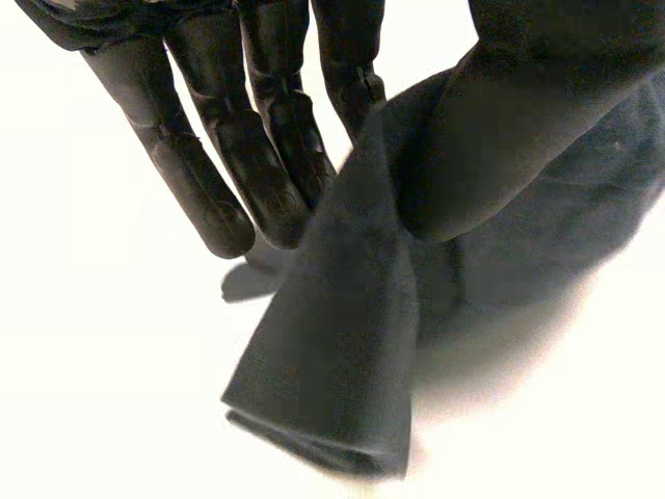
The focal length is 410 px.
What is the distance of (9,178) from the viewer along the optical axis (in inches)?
18.31

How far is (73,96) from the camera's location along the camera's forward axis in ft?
1.588

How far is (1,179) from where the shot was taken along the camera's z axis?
0.462 m

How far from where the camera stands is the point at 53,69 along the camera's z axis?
469mm

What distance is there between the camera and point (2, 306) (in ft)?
1.604

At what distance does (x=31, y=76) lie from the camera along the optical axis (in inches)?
18.06

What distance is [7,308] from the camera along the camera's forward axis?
19.29 inches
